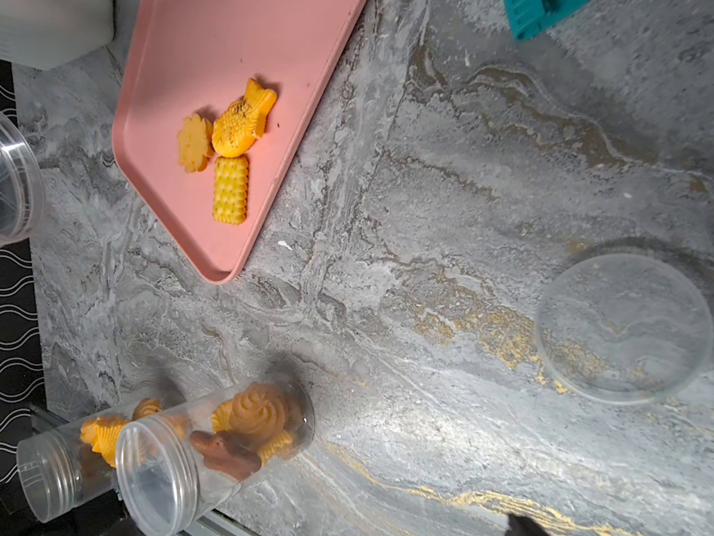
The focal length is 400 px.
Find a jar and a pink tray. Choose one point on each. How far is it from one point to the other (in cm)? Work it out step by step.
Jar: at (194, 452), depth ~ 23.0 cm
Pink tray: at (230, 19), depth ~ 30.7 cm
Gap in the image plane ~ 28.3 cm
Depth gap = 30.7 - 23.0 = 7.7 cm
Straight-line distance = sqrt(gap in the image plane**2 + depth gap**2) = sqrt(28.3**2 + 7.7**2) = 29.3 cm
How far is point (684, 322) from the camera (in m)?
0.173
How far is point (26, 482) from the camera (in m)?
0.327
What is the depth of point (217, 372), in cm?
37.3
